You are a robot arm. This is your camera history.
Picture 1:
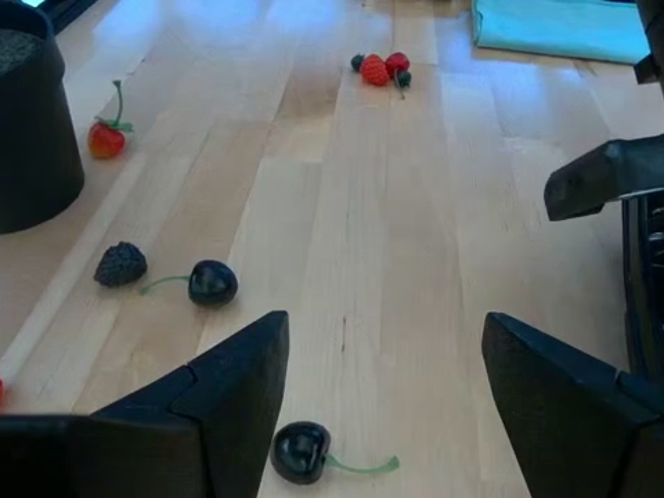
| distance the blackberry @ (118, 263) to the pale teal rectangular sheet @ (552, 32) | 475 millimeters |
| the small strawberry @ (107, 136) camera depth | 313 millimeters |
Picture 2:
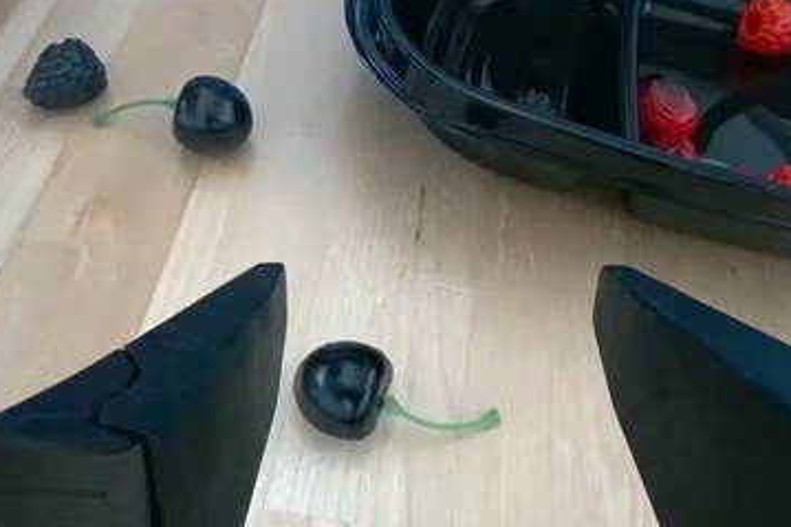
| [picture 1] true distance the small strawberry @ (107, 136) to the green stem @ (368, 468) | 278 millimeters |
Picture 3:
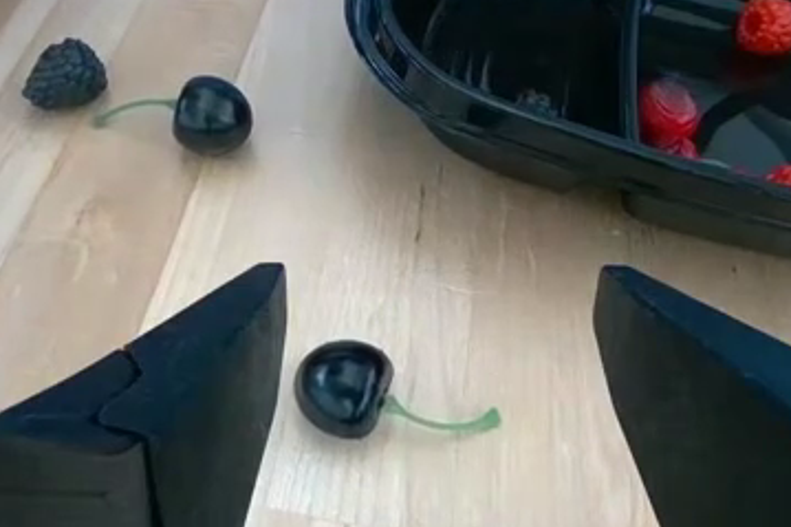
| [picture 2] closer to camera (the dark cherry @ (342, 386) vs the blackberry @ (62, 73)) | the dark cherry |
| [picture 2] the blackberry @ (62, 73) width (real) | 26 millimeters |
